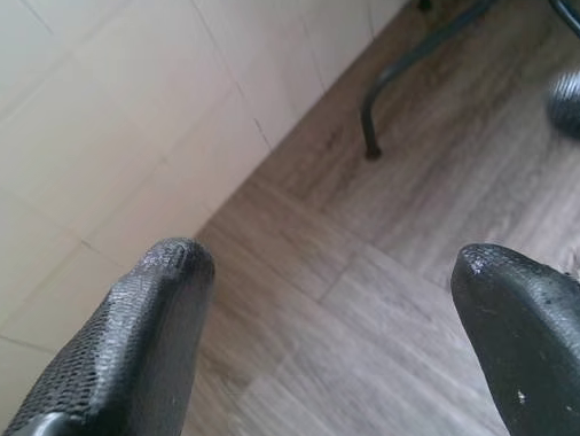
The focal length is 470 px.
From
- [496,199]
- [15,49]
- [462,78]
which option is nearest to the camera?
[15,49]

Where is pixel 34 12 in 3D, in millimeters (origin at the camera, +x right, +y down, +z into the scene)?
(-314, -253, 574)

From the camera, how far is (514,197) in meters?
0.811

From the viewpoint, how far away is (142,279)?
0.077m

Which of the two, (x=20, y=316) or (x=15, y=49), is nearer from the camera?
(x=15, y=49)

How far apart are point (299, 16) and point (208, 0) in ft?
0.713

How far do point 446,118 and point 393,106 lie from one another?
4.57 inches

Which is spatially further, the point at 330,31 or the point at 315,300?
the point at 330,31

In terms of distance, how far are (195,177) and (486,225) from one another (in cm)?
54.8

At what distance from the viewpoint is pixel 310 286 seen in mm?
861

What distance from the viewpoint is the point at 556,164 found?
2.666 feet

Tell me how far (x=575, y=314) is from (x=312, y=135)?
3.202 feet

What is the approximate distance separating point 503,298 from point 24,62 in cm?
67.0

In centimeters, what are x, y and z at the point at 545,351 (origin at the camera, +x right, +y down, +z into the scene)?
(3.8, 2.0, 6.8)

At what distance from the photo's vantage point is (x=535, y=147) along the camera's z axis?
33.11 inches

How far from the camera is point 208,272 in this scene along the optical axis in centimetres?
10.0

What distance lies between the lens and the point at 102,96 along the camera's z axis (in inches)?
27.46

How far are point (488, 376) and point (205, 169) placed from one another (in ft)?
2.846

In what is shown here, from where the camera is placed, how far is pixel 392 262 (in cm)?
83.1

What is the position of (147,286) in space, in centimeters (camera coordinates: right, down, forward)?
(-2.3, 1.1, 7.4)

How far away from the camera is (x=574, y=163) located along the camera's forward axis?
80.2 cm

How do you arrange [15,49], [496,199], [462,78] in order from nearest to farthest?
[15,49] → [496,199] → [462,78]

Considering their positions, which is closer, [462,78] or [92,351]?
[92,351]
